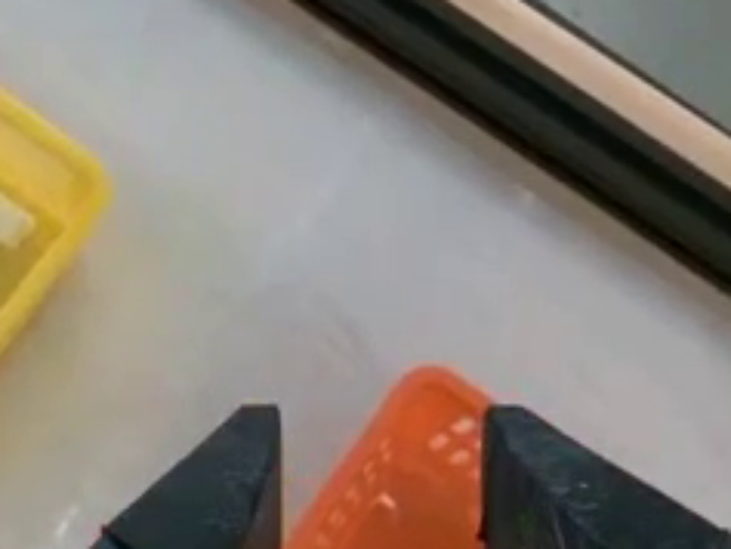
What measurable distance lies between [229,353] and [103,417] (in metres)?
0.040

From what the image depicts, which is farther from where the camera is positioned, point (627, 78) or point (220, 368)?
point (627, 78)

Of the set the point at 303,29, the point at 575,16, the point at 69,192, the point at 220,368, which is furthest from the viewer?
the point at 575,16

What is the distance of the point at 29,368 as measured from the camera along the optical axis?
280 mm

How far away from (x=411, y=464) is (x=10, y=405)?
0.374 ft

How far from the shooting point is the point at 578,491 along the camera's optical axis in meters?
0.085

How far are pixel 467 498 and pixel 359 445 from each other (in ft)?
0.203

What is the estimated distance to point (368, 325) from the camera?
29.2 cm

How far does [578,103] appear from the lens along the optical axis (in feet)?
0.979

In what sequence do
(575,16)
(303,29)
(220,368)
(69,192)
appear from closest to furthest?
(69,192) < (220,368) < (303,29) < (575,16)

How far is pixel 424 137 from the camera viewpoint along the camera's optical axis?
1.004ft

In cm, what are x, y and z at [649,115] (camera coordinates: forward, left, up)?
(30.3, -8.4, 4.7)

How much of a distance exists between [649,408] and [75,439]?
0.165 meters

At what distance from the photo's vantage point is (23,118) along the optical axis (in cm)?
23.5

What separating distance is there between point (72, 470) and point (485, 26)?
176 mm

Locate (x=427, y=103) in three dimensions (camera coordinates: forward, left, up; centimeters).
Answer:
(30.8, -1.8, 5.2)

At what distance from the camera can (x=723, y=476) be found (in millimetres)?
294

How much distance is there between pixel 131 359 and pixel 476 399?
10.6 centimetres

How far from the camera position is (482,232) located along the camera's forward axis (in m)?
0.302

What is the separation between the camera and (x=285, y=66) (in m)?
0.306

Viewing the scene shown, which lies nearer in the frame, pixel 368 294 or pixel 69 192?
pixel 69 192

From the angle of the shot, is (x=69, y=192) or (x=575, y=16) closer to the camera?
(x=69, y=192)

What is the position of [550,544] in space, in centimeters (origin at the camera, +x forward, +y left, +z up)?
(8.5, -1.6, -2.3)
